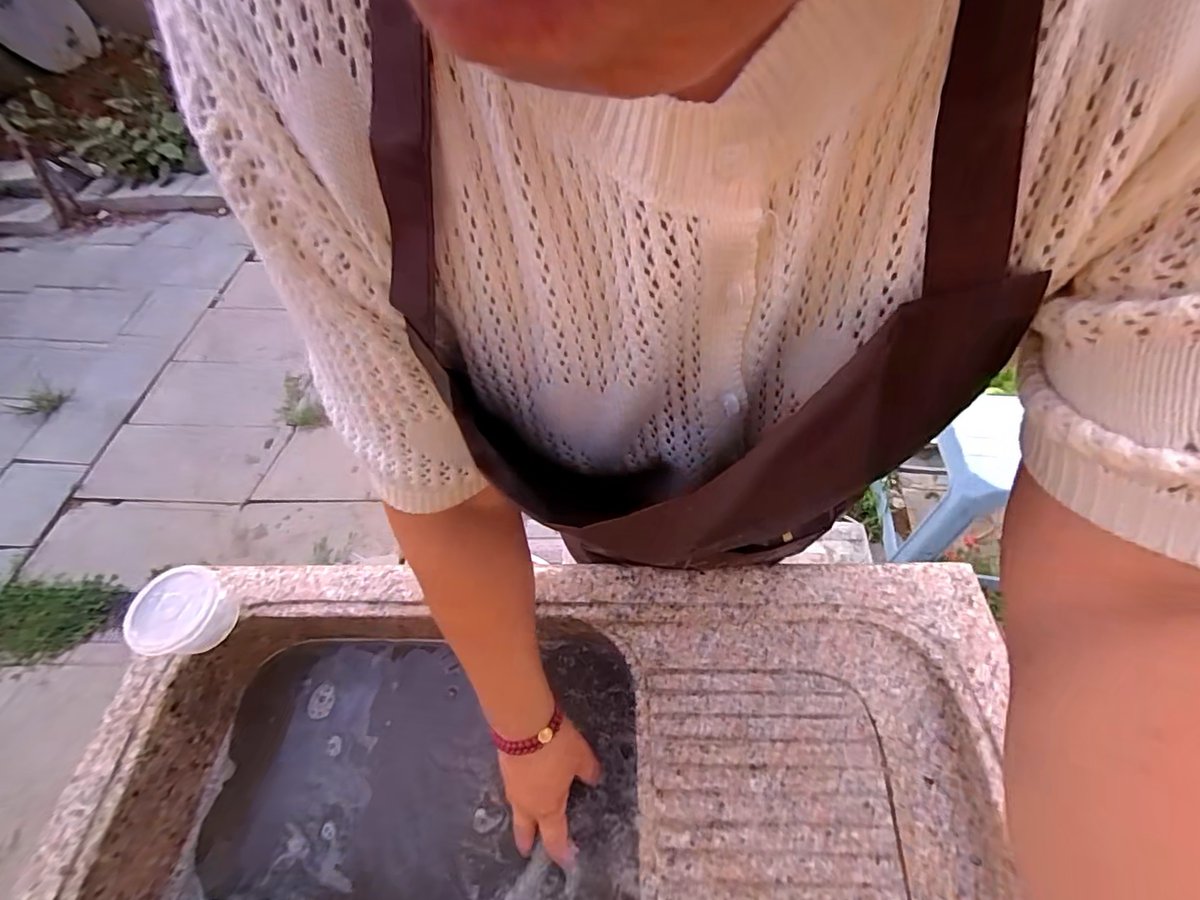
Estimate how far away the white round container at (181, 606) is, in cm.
46.9
